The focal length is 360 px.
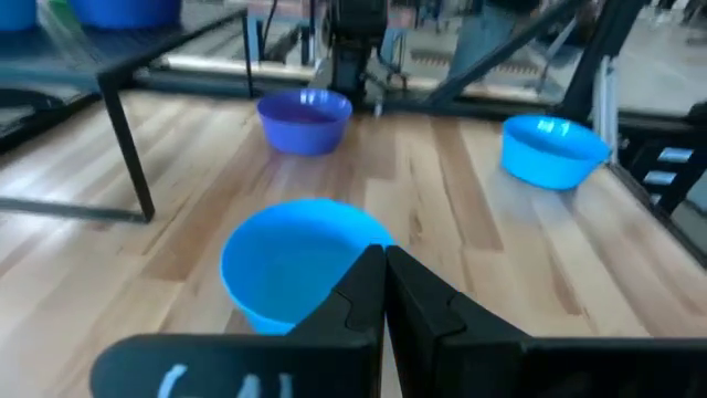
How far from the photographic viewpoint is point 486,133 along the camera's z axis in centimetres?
53.4

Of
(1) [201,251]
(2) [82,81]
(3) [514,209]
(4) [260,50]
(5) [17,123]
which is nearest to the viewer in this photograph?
(2) [82,81]

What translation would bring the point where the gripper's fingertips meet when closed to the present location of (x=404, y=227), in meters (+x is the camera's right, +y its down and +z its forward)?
(0.037, 0.005, 0.236)

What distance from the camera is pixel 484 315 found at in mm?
65

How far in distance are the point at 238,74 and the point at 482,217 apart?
471 mm

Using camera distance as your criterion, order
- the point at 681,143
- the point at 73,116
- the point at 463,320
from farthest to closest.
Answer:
the point at 681,143 → the point at 73,116 → the point at 463,320

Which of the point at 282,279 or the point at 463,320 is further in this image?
the point at 282,279

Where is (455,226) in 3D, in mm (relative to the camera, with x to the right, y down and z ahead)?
(98, 23, 352)

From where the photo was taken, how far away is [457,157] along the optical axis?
1.527 feet

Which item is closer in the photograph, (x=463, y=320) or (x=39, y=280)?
(x=463, y=320)

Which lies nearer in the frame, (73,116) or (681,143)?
(73,116)

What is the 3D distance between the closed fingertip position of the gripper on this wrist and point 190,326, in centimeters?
19.3

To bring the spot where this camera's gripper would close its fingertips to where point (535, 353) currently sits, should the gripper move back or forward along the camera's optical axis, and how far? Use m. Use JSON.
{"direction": "back", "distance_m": 0.074}

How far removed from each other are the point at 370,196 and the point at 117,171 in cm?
27.6

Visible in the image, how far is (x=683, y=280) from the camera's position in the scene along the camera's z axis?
31.3 cm

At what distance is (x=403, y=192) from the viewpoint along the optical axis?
0.393 m

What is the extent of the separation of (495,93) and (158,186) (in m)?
0.546

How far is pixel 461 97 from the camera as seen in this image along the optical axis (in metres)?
0.587

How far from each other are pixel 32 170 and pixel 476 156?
51.3 cm

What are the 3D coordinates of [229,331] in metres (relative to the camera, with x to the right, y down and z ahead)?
(-0.087, 0.088, 0.243)

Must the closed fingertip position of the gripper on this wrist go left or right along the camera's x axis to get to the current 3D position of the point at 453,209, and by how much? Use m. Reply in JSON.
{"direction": "right", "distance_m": 0.091}

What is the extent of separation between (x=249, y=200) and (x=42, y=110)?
322 mm

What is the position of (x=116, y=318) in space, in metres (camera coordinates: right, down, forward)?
(-0.165, 0.080, 0.244)

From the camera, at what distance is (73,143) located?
42.9cm

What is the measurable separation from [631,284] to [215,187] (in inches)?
15.77

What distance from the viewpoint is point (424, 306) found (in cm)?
6.8

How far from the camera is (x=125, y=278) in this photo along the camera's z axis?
27.2 cm
